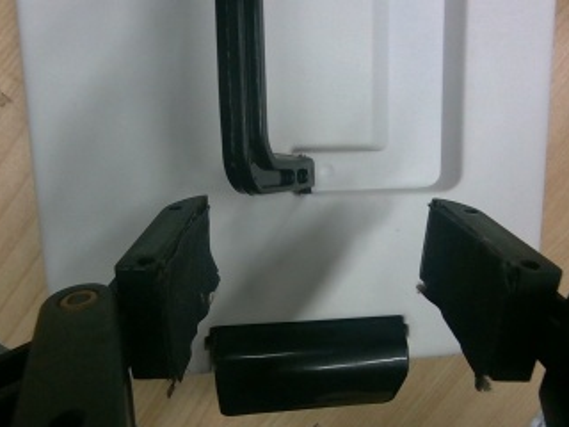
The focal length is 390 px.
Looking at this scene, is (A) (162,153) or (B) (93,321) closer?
(B) (93,321)

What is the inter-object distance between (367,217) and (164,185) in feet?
0.236

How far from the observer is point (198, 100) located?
13.0 centimetres

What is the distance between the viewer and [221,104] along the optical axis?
0.087m

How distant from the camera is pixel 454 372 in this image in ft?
0.566

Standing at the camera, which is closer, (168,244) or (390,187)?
(168,244)

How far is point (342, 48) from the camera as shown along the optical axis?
5.17 inches

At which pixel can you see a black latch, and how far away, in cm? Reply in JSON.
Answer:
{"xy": [306, 365], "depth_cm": 13.4}

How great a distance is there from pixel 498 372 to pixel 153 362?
0.218 feet

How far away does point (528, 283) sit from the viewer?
0.225 ft

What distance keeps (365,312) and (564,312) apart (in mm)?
79

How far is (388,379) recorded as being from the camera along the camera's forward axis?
13.6 cm

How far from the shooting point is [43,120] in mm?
126

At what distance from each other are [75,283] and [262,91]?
0.097 meters

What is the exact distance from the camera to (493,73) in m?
0.134

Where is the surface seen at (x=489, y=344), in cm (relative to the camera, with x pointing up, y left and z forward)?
(-2.5, -4.0, 7.4)

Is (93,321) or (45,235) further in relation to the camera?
(45,235)

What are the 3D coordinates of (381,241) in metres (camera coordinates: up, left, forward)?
(-0.010, -0.035, 0.139)
